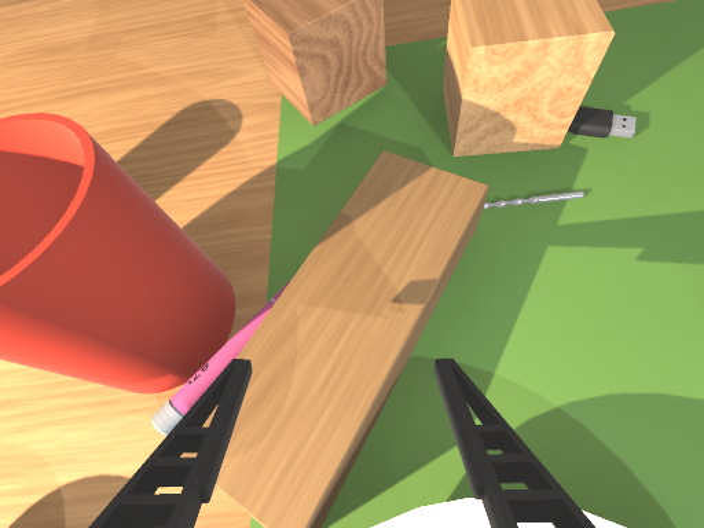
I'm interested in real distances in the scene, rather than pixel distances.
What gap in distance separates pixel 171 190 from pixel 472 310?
0.639ft

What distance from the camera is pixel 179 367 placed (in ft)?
0.522

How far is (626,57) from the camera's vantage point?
9.26 inches

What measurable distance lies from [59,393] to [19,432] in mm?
22

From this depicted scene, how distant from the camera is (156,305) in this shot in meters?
0.131

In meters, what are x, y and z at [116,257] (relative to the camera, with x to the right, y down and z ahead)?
(-0.071, -0.002, 0.111)

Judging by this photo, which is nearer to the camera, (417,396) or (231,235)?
(417,396)

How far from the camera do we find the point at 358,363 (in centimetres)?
13.2

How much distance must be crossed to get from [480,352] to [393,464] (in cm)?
5.9

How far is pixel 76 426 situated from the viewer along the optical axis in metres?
0.169

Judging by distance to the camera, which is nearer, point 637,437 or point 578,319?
point 637,437

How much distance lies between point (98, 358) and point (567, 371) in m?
0.179

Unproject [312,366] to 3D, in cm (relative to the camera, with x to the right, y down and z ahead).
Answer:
(-1.4, 3.7, 13.3)

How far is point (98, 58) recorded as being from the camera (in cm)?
32.1

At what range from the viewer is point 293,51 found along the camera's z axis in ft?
0.650

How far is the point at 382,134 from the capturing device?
23.1 centimetres

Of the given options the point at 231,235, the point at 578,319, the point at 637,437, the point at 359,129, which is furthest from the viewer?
the point at 359,129

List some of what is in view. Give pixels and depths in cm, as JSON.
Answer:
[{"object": "marker", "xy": [208, 373], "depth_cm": 16.0}, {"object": "USB stick", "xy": [601, 124], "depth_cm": 20.1}, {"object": "block", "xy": [344, 338], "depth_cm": 13.7}, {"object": "mug", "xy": [98, 267], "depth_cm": 10.6}, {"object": "cube", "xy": [321, 51], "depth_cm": 20.7}]
